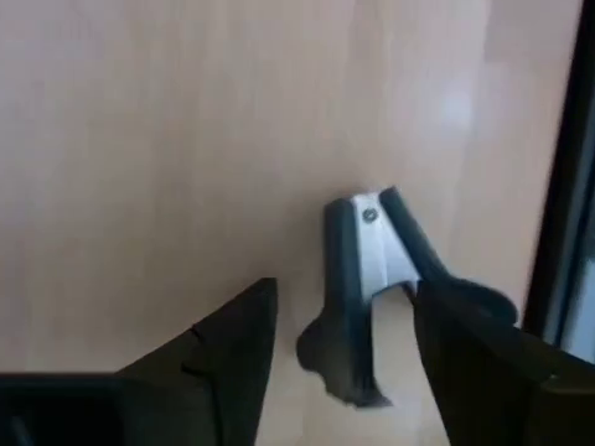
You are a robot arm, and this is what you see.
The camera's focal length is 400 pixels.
Relative to the black frame rail near (569, 162), tell me if the grey staple remover near (363, 291) is right or left in the image. Answer in JSON.
Answer:
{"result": "left"}
Is the grey staple remover near (363, 291) supposed to come closer to the camera or go farther from the camera to get to the black frame rail near (569, 162)? Answer in JSON.
Answer:
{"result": "farther"}
In image coordinates, must the black frame rail near (569, 162) move up or down to reach the grey staple remover near (363, 291)? Answer in JSON.
Answer:
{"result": "down"}
